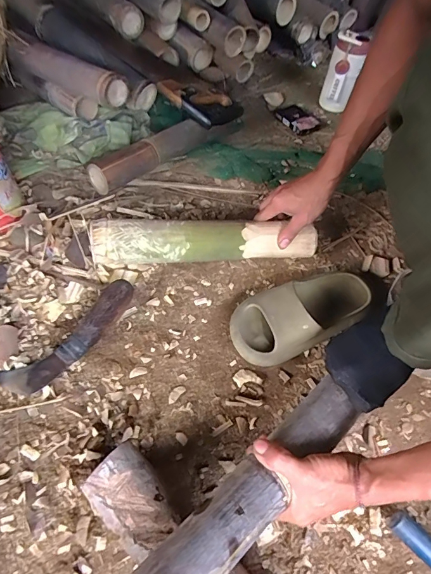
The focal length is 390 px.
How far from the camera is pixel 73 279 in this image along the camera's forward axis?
2.008 ft

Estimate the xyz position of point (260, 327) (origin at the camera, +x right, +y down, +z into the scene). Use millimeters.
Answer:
(67, 61, 576)

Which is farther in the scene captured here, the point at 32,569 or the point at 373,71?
the point at 373,71

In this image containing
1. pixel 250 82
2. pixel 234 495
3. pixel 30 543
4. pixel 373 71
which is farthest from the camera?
pixel 250 82

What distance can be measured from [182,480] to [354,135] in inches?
19.34

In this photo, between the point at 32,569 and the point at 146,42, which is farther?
the point at 146,42

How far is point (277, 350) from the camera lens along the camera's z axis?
54.0 centimetres

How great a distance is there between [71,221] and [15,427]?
0.339 meters

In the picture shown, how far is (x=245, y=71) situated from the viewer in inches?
36.11

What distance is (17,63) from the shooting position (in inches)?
30.63

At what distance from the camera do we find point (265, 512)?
37.4cm

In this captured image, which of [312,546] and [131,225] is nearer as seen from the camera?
[312,546]

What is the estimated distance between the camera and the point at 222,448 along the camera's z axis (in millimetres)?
491

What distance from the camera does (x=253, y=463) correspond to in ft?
1.315

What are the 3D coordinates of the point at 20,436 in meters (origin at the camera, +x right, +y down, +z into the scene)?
(-0.243, 0.187, 0.481)

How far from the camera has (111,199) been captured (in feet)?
2.293

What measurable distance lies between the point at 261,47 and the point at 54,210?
2.334ft

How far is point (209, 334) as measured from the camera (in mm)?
582

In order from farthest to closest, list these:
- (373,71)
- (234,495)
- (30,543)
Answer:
(373,71), (30,543), (234,495)

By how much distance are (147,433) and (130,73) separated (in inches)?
26.91

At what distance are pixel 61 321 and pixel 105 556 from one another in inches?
12.28

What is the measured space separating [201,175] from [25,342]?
452 mm

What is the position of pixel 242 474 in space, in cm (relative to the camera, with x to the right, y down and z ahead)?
(2.8, 19.1, 39.5)
